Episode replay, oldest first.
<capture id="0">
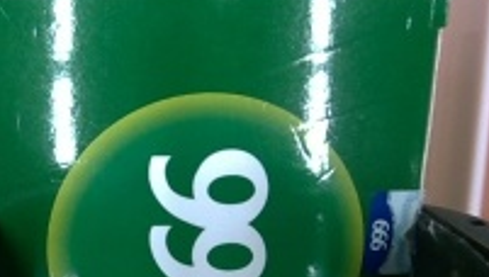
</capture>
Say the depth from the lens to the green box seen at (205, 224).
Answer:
About 84mm.
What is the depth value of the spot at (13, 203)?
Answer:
About 80mm.
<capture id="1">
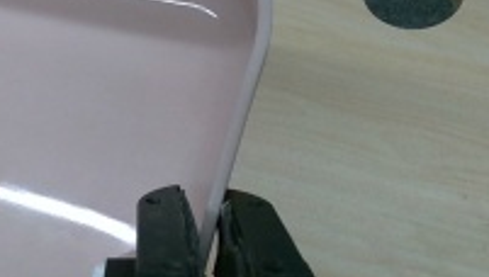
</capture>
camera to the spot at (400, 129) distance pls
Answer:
About 268mm.
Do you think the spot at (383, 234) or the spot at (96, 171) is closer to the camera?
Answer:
The spot at (96, 171).
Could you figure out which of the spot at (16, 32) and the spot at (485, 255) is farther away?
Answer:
The spot at (485, 255).
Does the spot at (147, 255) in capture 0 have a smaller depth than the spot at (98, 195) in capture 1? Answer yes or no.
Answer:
Yes.
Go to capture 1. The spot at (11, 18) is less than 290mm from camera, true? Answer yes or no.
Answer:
Yes.
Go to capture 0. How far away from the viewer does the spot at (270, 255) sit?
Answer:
About 87mm.
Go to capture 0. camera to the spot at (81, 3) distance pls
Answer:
About 78mm.
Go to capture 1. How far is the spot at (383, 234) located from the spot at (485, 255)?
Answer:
About 42mm.
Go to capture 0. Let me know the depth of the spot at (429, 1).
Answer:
About 89mm.
